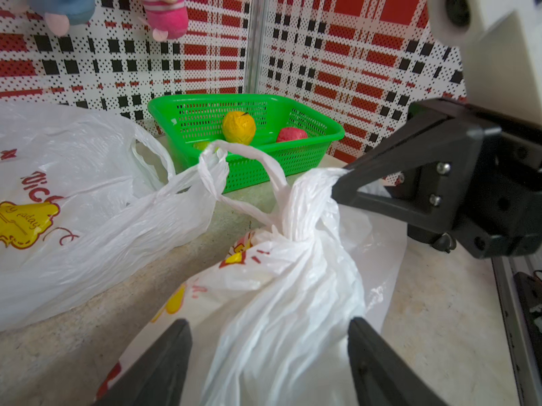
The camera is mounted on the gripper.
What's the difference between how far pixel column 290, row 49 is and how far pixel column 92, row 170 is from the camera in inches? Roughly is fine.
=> Around 14in
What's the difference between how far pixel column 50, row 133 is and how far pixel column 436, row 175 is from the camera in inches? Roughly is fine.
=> Around 6in
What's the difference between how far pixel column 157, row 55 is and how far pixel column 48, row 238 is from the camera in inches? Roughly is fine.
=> Around 10in
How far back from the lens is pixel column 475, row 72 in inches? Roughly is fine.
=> Around 5in
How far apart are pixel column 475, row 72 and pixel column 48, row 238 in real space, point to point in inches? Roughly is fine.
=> Around 16in
